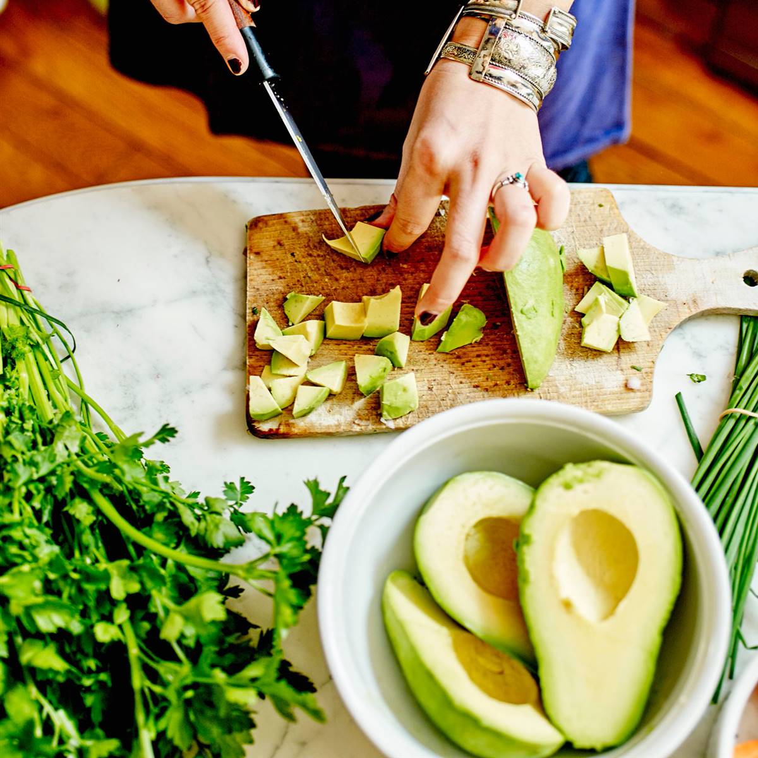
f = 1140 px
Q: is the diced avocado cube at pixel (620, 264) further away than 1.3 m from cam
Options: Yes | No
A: No
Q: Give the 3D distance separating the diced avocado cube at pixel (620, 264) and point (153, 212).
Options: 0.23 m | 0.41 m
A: 0.23 m
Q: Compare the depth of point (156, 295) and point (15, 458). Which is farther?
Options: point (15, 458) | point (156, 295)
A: point (156, 295)
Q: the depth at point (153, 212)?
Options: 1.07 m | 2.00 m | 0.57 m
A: 0.57 m
